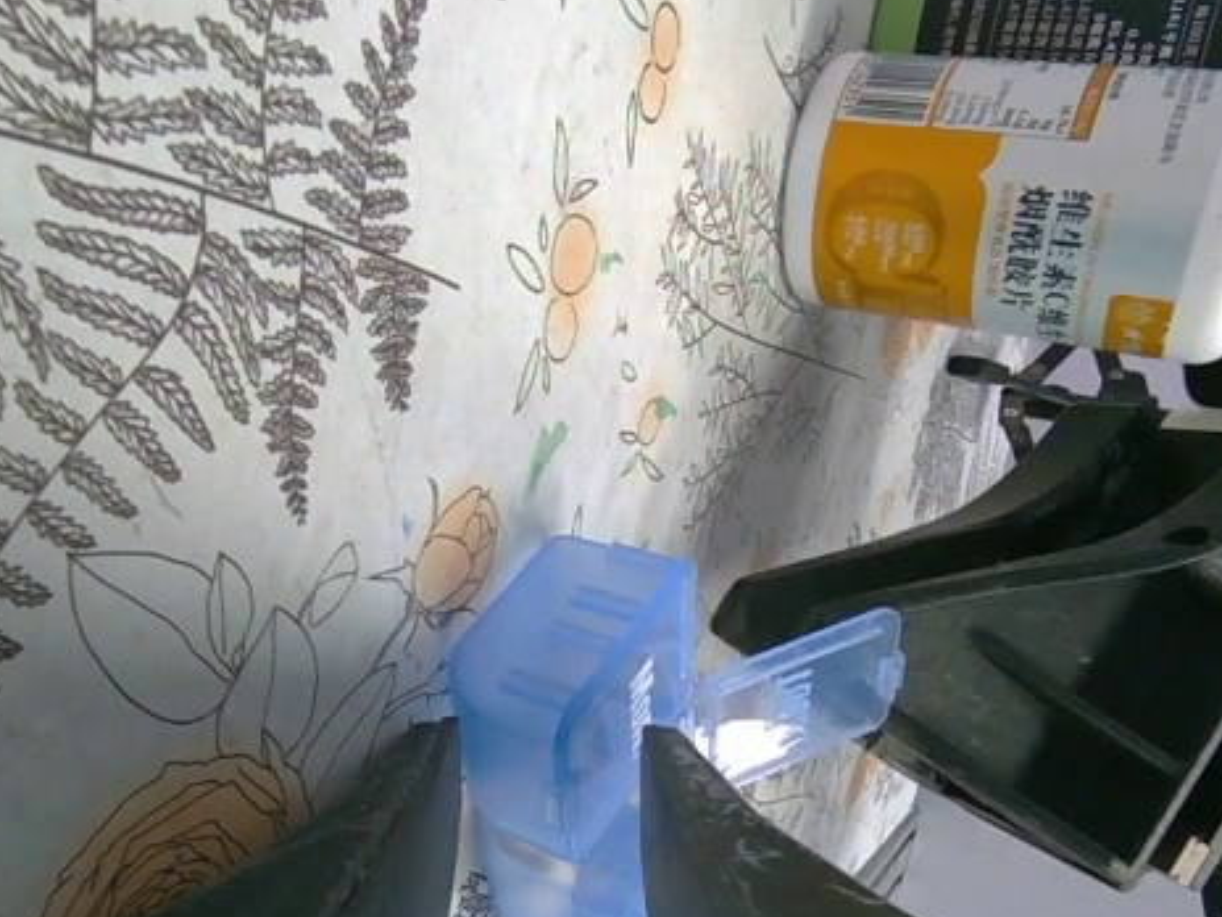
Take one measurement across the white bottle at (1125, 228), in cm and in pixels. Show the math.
True size ≈ 4.7 cm
Edges: (1118, 349), (1136, 70)
Size in the image = √((1136 - 1118)² + (349 - 70)²) = 280 px
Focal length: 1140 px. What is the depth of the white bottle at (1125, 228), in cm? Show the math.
Distance from the camera = focal length · true size / size in the image = 1140 · 4.7 / 280 = 19.1 cm
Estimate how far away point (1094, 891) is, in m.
0.702
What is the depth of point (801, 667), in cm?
18.3
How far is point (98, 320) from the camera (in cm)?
8.9
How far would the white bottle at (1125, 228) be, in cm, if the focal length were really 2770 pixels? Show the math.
Distance from the camera = focal length · true size / size in the image = 2770 · 4.7 / 280 = 46.5 cm
